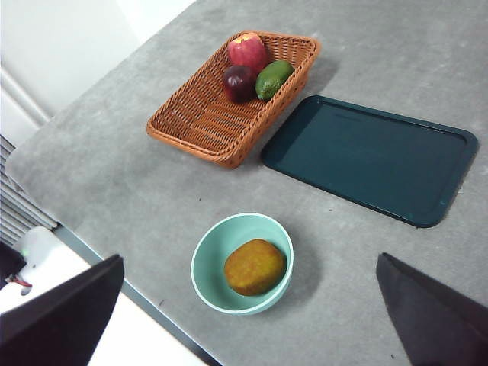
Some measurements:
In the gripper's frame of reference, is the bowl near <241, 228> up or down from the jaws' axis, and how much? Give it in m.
down 0.140 m
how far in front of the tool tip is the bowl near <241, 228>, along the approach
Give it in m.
roughly 0.279 m
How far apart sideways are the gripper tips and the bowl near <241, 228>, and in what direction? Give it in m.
left 0.012 m
